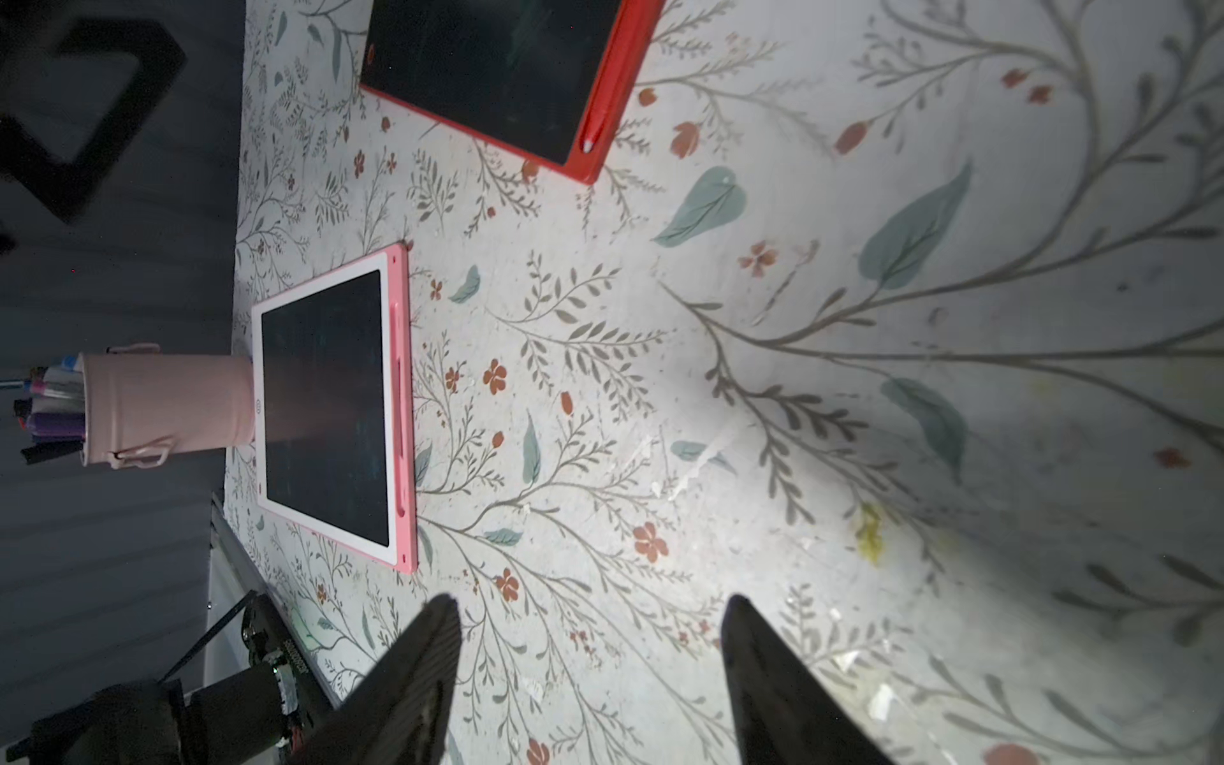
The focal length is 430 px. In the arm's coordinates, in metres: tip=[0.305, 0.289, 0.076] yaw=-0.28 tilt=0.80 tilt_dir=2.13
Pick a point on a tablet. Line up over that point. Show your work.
Tablet: at (333, 362)
Spot straight below the gripper: (710, 541)
Offset right in the picture ≈ -0.285 m
Offset up in the picture ≈ 0.065 m
Picture right, in the arm's axes = (cos(yaw), sin(yaw)) = (cos(-0.28), sin(-0.28)) = (0.961, -0.276)
Picture up, in the arm's axes = (-sin(yaw), cos(yaw)) = (0.276, 0.961)
Move = offset right × picture right + offset up × picture up = -0.285 × (0.961, -0.276) + 0.065 × (0.276, 0.961) = (-0.256, 0.141) m
New position = tip + move = (0.305, 0.289) + (-0.256, 0.141) = (0.049, 0.430) m
Length of the move = √((-0.256)² + 0.141²) = 0.292 m
Already lined up (within 0.02 m)? 0.292 ≥ 0.02, so no
